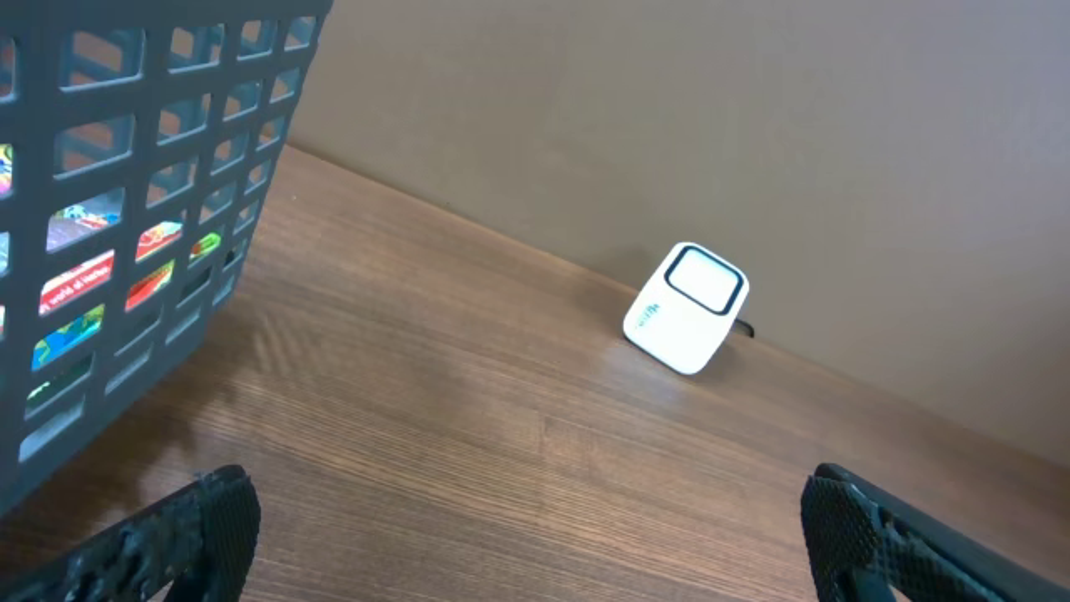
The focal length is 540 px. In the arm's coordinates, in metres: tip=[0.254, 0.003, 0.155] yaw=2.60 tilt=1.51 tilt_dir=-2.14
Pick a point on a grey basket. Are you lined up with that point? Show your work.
Grey basket: pixel (151, 86)
Going straight down, the gripper lands: below the picture
Gap right in the picture ≈ -0.118 m
Gap up in the picture ≈ 0.091 m
Picture right, in the arm's axes = (cos(yaw), sin(yaw)) = (cos(2.60), sin(2.60)) = (-0.857, 0.516)
Picture up, in the arm's axes = (-sin(yaw), cos(yaw)) = (-0.516, -0.857)
Move = gap right · picture right + gap up · picture up = -0.118 · (-0.857, 0.516) + 0.091 · (-0.516, -0.857) = (0.054, -0.139) m
New position = tip + move = (0.254, 0.003) + (0.054, -0.139) = (0.308, -0.136) m
Distance to move = √(0.054² + (-0.139)²) = 0.149 m
Lined up (within 0.02 m)? 0.149 ≥ 0.02, so no
